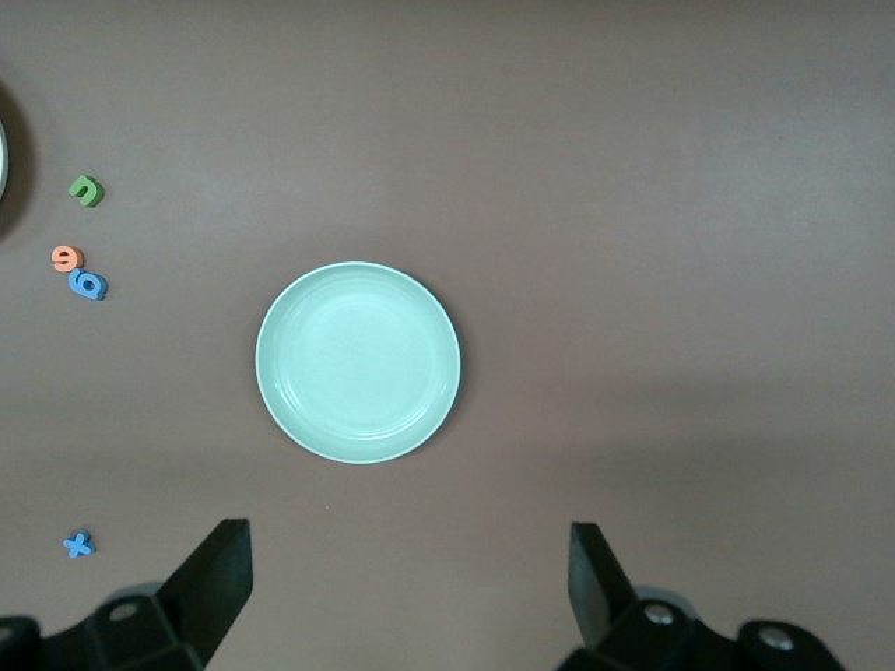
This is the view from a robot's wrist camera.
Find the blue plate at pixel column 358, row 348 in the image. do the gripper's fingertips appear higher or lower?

lower

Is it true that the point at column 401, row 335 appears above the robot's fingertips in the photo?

yes

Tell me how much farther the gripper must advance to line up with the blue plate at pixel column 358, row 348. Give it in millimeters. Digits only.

380

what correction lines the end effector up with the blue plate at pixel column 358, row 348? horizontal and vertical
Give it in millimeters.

77 to the left / 5 up

